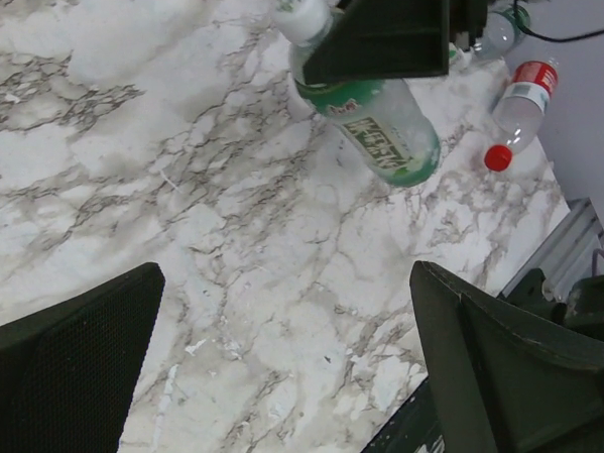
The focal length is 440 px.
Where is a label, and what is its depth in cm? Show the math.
Location: (535, 75)
Edges: (513, 75), (553, 92)
Apparent size = √((553 − 513)² + (92 − 75)²) = 43 px
Physical size ≈ 5.9 cm
Distance from the camera = focal length × physical size ÷ apparent size = 440 × 5.9 ÷ 43 = 60.4 cm
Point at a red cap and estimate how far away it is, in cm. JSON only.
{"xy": [499, 154], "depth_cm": 55.5}
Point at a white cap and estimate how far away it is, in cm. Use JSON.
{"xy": [300, 9], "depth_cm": 23.2}
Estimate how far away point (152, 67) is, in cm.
36.4
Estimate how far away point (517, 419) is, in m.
0.079
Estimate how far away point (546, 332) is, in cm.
8.6
